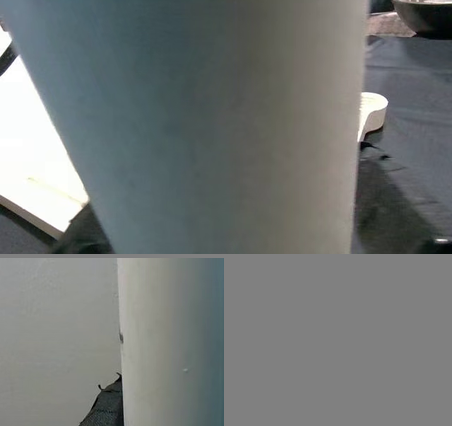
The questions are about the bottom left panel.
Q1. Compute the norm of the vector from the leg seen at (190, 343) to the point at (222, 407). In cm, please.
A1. 1.5

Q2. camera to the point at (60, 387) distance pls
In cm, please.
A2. 40.0

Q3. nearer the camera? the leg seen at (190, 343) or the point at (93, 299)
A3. leg seen at (190, 343)

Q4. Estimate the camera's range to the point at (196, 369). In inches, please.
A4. 2.2

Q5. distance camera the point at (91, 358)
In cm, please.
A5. 38.9

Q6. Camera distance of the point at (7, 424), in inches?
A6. 16.3

